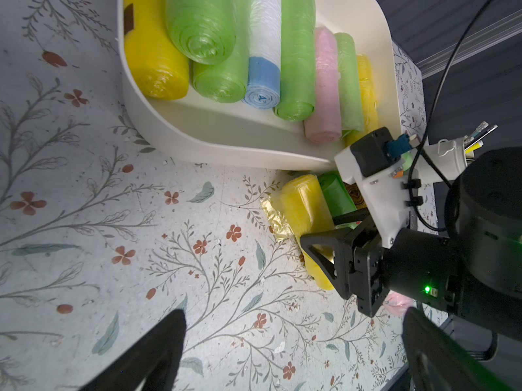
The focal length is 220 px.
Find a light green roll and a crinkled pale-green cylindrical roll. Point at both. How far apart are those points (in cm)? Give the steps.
Light green roll: pixel (200, 21), depth ≈ 14.7 cm
Crinkled pale-green cylindrical roll: pixel (352, 116), depth ≈ 31.1 cm
Gap in the image plane ≈ 14.7 cm
Depth gap = 31.1 − 14.7 = 16.4 cm
Distance = √(gap in the image plane² + depth gap²) = √(14.7² + 16.4²) = 22.0 cm
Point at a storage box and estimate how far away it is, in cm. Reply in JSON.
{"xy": [211, 125], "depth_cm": 22.4}
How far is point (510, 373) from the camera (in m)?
0.55
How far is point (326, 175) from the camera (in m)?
0.29
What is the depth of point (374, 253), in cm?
17.3
